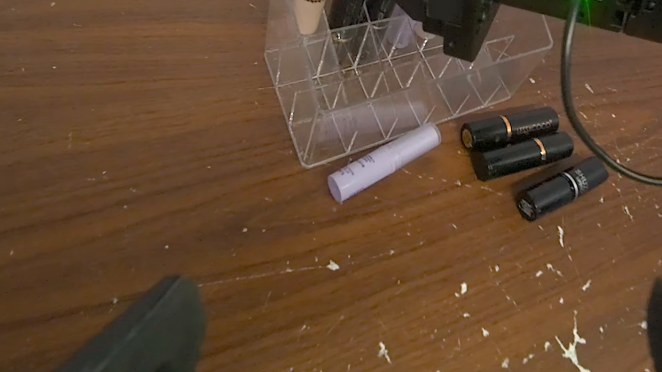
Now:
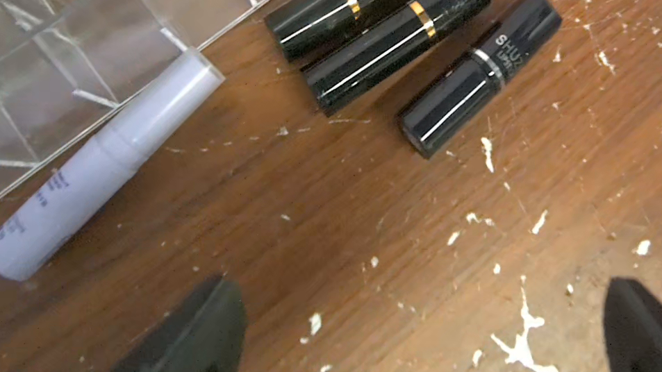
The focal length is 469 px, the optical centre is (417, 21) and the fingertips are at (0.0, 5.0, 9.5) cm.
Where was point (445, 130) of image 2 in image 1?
[546, 206]
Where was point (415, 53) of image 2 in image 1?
[534, 165]
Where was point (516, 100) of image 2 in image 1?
[577, 214]
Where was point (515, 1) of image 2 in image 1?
[585, 158]
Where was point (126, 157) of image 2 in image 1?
[394, 162]
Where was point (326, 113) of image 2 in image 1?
[482, 180]
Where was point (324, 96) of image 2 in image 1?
[492, 167]
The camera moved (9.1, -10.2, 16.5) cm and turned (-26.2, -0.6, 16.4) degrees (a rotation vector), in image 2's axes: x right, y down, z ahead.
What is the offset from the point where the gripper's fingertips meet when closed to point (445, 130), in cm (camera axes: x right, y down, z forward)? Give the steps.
Match in image 1: (546, 206)
Lens distortion: small, but non-square pixels can throw off triangulation
Depth by eye ~ 17.7 cm
Right of the camera ~ 1.1 cm
Down from the camera ~ 3.8 cm
Offset = (right, down, depth) - fingertips = (1.1, 3.8, 17.7) - (0.0, 5.0, 9.5) = (1.1, -1.2, 8.2) cm
Would closing now pinch that exact spot? no
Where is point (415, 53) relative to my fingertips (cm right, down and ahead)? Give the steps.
Match in image 1: (534, 165)
Lens distortion: small, but non-square pixels can throw off triangulation
Depth by eye ~ 18.7 cm
Right of the camera = (x - centre x) * depth / focal length = (415 - 417) * 18.7 / 469 = -0.1 cm
Down from the camera = (y - centre y) * depth / focal length = (53 - 21) * 18.7 / 469 = 1.3 cm
Offset = (right, down, depth) - fingertips = (-0.1, 1.3, 18.7) - (0.0, 5.0, 9.5) = (-0.1, -3.7, 9.2) cm
Would closing now pinch that exact spot? no
